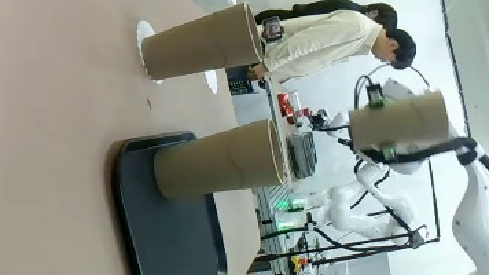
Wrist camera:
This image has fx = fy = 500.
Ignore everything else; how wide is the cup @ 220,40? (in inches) Something like 2.8in.
